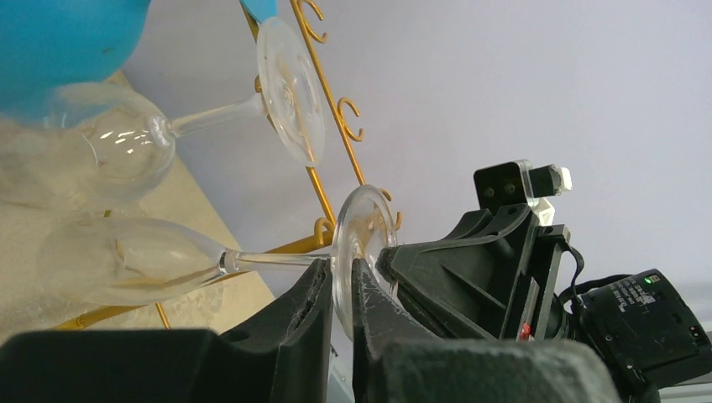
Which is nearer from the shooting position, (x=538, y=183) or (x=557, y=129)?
(x=538, y=183)

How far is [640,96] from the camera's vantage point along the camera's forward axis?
47.1cm

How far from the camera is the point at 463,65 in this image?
0.44m

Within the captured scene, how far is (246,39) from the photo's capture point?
0.47 meters

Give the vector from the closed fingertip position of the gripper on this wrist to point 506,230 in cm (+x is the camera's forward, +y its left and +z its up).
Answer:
(7.8, -9.9, 0.9)

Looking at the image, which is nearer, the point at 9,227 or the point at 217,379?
the point at 217,379

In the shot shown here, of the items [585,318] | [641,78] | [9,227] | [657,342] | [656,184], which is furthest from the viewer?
[656,184]

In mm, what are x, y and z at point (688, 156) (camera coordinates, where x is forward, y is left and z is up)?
(505, -462, 68)

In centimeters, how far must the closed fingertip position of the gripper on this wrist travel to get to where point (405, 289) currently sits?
4.8

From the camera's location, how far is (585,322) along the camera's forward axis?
26.5 cm

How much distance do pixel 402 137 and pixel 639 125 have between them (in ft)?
1.07

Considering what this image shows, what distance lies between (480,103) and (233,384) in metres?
0.47

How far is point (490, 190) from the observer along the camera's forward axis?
29.3cm

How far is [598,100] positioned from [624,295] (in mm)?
326

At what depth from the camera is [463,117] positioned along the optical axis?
47.3 centimetres

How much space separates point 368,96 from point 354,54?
5.4cm

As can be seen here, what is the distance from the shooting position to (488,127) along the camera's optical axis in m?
0.48

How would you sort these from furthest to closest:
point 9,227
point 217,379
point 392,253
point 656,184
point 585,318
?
point 656,184, point 9,227, point 585,318, point 392,253, point 217,379

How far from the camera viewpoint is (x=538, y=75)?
46.4cm

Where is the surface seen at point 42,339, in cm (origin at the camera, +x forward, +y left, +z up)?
(3.2, 2.9, -1.2)

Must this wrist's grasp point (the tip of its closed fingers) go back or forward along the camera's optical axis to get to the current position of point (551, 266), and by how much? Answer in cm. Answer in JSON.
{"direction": "forward", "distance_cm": 7.8}

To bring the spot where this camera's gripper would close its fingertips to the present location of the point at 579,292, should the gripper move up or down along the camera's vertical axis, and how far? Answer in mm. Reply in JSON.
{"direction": "down", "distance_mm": 46}

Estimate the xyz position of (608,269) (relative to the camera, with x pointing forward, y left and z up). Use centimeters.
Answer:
(60.9, -42.1, -10.9)

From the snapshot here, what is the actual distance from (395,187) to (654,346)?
35.0 centimetres

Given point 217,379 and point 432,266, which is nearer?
point 217,379

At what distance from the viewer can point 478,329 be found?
18.7cm

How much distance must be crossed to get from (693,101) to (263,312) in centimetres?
61.9
